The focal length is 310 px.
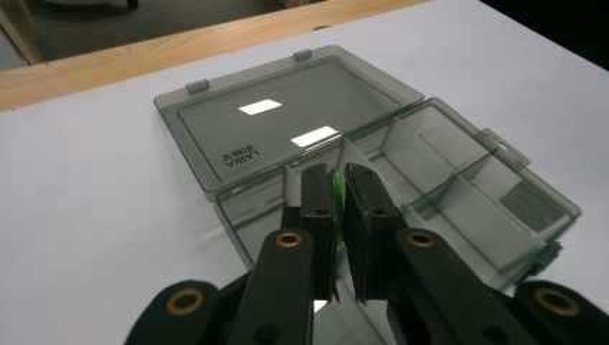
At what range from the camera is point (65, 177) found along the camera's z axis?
22.9 cm

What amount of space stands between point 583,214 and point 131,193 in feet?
1.156

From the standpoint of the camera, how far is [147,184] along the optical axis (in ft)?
0.758

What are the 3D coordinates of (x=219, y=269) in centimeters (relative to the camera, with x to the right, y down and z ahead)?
(-5.5, 6.2, 19.8)

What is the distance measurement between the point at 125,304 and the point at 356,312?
137 millimetres

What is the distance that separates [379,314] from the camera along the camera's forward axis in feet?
0.589

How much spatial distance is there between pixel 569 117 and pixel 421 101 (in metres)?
0.188

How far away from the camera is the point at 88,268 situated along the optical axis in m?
0.191

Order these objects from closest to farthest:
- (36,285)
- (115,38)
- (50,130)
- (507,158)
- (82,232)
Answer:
1. (36,285)
2. (82,232)
3. (507,158)
4. (50,130)
5. (115,38)

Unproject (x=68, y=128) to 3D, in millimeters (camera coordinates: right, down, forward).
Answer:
(-197, -37, 258)

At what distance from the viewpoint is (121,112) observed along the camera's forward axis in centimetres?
27.4

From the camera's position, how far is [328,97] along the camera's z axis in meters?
0.302

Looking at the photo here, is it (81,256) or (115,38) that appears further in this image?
(115,38)

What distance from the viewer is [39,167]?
23.2cm

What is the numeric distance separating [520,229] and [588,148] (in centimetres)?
18.3

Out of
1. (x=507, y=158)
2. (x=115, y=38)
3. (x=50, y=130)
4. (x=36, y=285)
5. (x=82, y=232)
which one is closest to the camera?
(x=36, y=285)

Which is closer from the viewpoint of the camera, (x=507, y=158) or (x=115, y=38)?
(x=507, y=158)

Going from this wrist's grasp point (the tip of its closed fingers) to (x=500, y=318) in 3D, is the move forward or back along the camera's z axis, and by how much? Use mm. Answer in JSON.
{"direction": "back", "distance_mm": 67}

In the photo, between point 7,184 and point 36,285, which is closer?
point 36,285

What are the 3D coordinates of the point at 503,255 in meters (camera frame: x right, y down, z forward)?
(0.132, 0.055, 0.206)

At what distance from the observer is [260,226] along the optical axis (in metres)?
0.216

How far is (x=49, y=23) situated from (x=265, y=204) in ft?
5.738

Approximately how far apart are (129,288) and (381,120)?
203mm

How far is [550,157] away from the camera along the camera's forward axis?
0.286m

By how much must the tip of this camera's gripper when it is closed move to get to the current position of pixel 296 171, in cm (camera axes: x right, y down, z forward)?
(-1.5, -0.8, 9.1)

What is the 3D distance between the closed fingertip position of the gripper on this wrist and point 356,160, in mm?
107

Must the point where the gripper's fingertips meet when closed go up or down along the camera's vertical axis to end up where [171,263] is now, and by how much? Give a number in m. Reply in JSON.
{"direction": "down", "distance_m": 0.051}
